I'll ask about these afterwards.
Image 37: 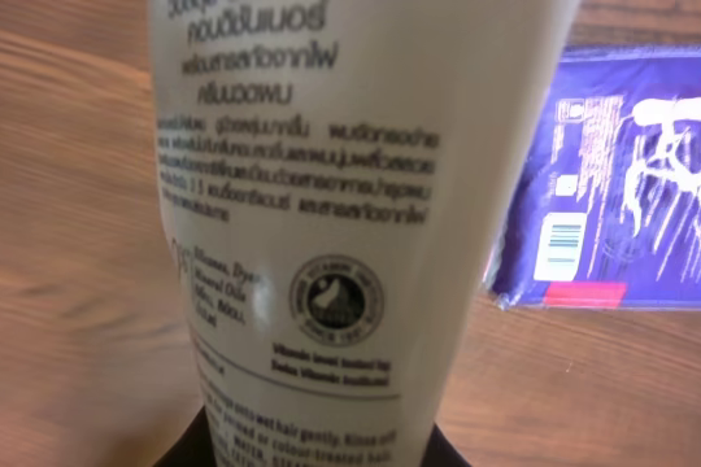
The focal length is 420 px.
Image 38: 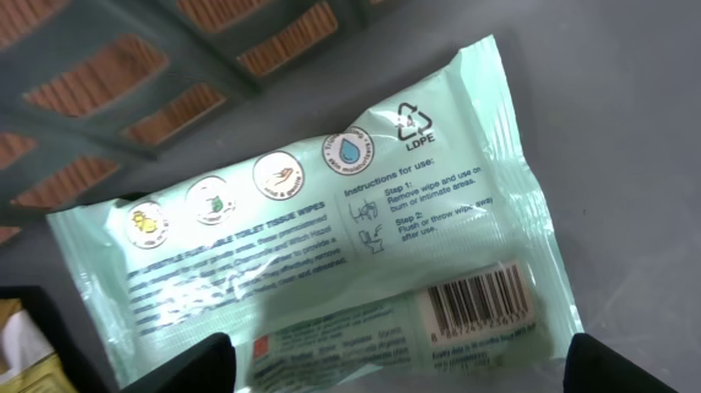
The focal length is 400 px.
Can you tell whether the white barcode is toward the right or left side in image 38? Right.
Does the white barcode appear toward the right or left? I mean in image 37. Right.
